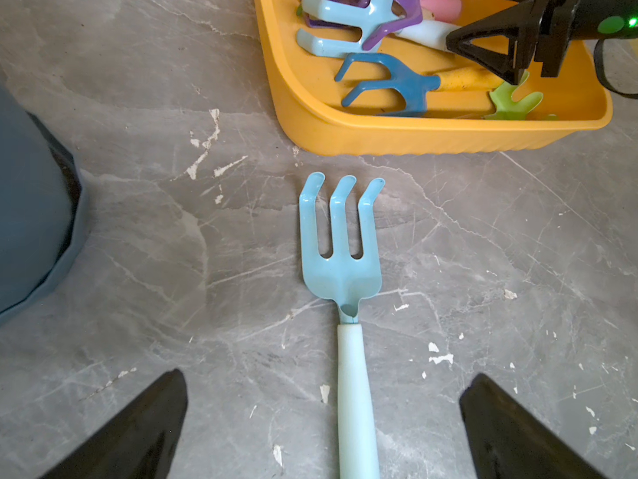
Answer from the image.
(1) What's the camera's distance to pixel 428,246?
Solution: 260 mm
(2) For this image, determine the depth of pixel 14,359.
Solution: 158 mm
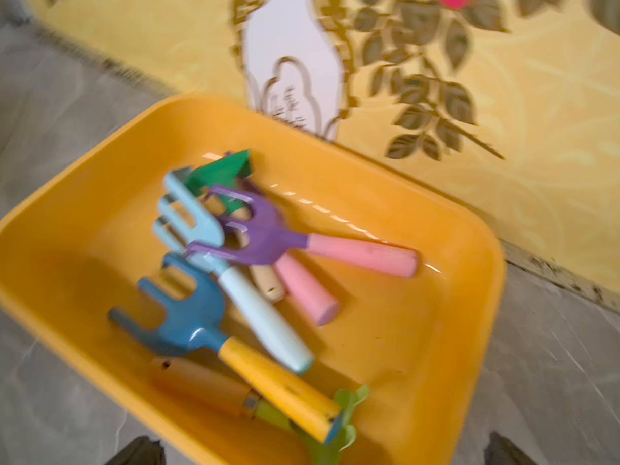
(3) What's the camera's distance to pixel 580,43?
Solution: 257 mm
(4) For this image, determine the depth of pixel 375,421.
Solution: 258 mm
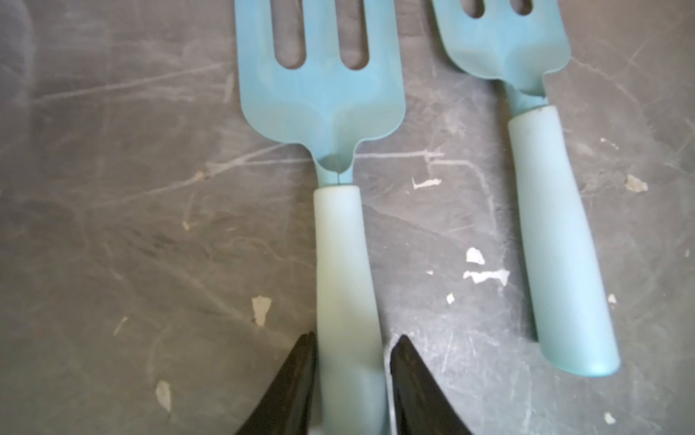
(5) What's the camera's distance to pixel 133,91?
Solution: 90 mm
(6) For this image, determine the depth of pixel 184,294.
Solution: 91 mm
